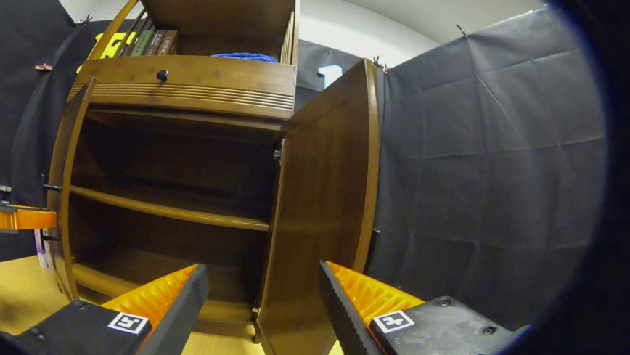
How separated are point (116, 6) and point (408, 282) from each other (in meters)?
2.924

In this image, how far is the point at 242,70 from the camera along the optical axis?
47.2cm

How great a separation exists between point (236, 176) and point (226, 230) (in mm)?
258

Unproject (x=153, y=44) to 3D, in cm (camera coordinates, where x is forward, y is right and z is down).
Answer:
(67.1, -65.9, -65.4)

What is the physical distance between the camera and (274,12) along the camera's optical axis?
2.496 feet

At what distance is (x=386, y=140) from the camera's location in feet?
5.054

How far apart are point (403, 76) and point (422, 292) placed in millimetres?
1544

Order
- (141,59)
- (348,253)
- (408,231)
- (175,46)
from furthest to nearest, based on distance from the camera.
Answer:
(408,231) > (175,46) > (141,59) > (348,253)

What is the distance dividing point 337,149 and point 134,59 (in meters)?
0.572

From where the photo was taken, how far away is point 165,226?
0.798 metres

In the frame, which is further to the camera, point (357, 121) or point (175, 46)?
point (175, 46)

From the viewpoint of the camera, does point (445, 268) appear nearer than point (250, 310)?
No

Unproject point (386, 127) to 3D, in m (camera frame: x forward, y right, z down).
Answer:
(1.567, 0.516, -0.382)

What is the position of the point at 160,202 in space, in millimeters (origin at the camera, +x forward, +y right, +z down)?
(527, -410, 87)

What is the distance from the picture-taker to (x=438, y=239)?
3.336 feet

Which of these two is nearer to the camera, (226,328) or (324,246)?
(324,246)

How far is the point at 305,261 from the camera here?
28.9 cm

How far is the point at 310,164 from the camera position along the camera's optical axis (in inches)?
13.06

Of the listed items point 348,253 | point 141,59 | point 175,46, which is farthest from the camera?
point 175,46

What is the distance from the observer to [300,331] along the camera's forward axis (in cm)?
24.7

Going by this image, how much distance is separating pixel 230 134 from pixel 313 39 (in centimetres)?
166.9

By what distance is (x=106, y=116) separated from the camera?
16.63 inches

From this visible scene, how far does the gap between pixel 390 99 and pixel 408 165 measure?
23.88 inches
